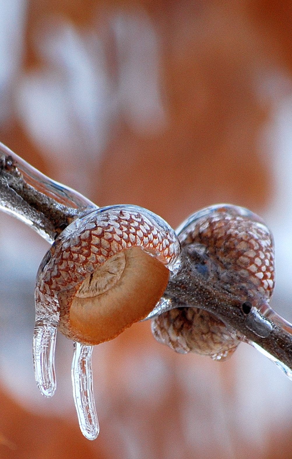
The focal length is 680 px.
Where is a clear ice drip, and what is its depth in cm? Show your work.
Location: (84, 391)
Endpoints: (79, 343), (89, 439)
Size in pixels = √((89 - 79)² + (439 - 343)²) = 97 px
Real size ≈ 1.0 cm
Distance = focal length · real size / size in pixels = 680 · 1.0 / 97 = 7.0 cm
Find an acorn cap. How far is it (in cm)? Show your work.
Location: (114, 296)
Endpoints: (64, 333), (160, 261)
Size in pixels = √((160 - 64)² + (333 - 261)²) = 120 px
Real size ≈ 1.2 cm
Distance = focal length · real size / size in pixels = 680 · 1.2 / 120 = 6.8 cm
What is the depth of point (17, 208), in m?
0.07
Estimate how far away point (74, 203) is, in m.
0.07
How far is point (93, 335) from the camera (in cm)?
6.9
